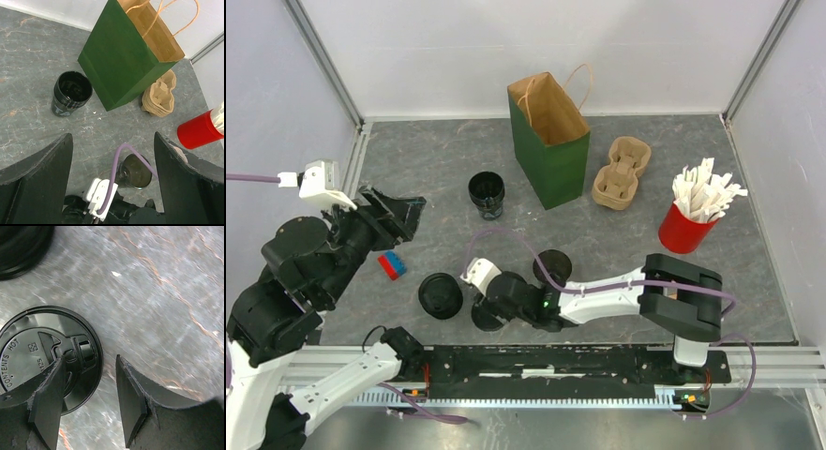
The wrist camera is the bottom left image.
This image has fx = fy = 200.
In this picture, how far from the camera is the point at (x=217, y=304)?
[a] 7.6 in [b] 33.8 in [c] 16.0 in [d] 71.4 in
[a] 7.6 in
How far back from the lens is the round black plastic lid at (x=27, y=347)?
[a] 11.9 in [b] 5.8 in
[b] 5.8 in
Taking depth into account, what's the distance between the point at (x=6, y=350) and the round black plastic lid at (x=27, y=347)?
0.6 in
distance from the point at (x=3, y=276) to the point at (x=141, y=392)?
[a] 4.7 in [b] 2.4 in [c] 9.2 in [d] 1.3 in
[a] 4.7 in
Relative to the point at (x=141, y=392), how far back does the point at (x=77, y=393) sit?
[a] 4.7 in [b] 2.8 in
[b] 2.8 in
